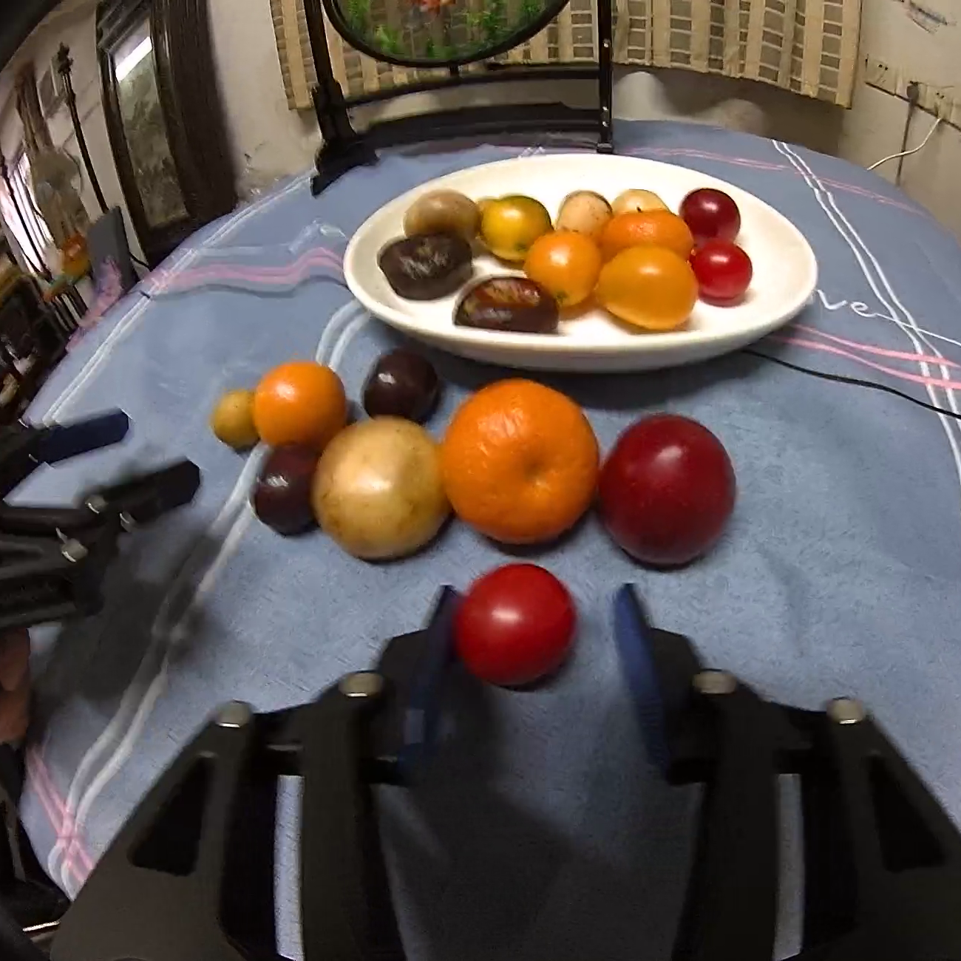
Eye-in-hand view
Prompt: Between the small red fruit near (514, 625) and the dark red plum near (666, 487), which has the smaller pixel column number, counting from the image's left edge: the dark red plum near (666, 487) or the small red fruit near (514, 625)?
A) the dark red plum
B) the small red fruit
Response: B)

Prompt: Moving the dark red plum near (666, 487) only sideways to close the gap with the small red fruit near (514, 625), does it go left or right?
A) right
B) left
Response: B)

